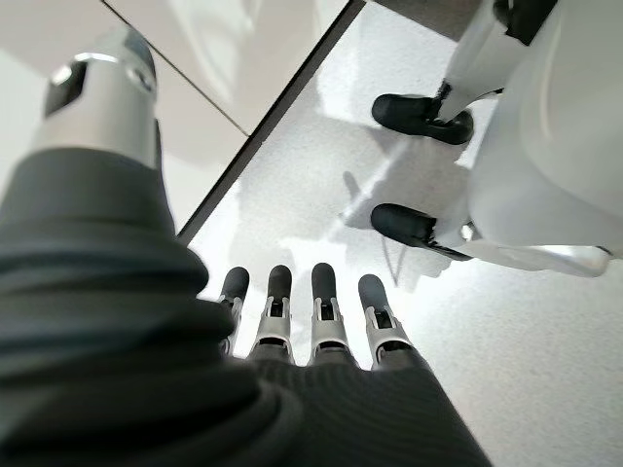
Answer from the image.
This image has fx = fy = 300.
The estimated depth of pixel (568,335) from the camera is 50.7 cm.
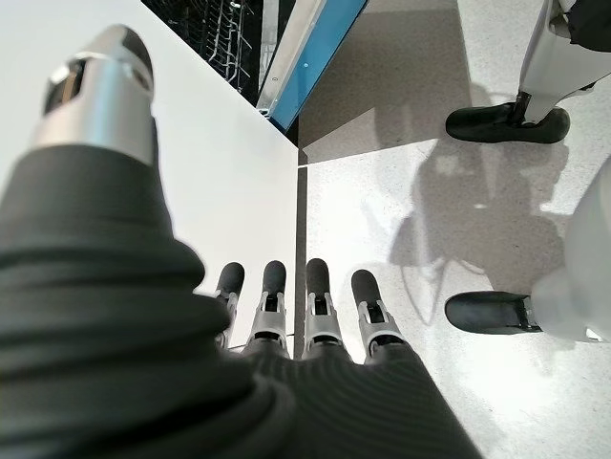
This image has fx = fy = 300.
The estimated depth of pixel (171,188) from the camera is 35.4 cm.
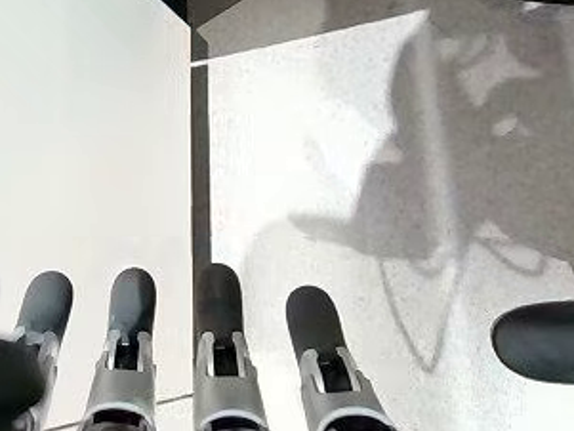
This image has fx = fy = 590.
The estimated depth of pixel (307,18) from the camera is 67.2 cm.
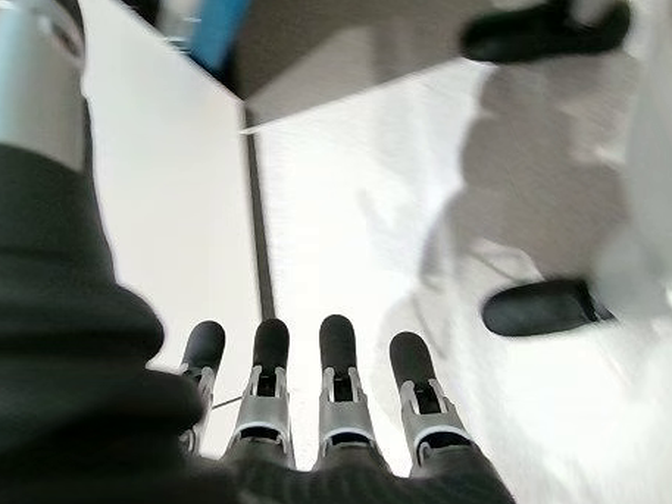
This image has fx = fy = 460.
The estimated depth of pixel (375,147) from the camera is 62.0 cm.
